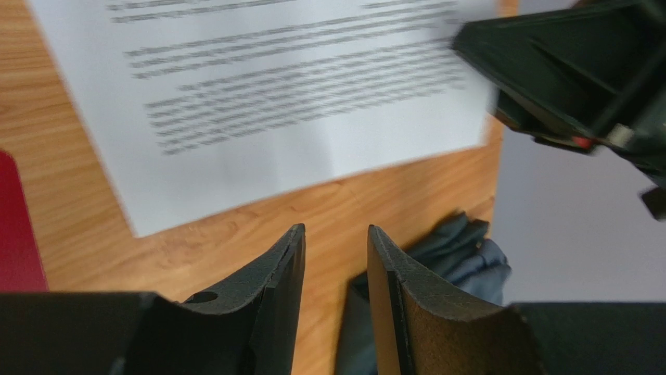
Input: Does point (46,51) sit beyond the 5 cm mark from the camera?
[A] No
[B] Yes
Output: [B]
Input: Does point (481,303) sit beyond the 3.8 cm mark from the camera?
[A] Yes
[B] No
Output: [A]
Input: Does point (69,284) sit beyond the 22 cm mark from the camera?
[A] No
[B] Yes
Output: [A]
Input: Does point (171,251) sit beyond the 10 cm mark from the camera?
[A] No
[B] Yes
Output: [B]
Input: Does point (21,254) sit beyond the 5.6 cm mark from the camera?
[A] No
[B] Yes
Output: [B]
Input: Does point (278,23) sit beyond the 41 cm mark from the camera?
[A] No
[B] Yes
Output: [A]
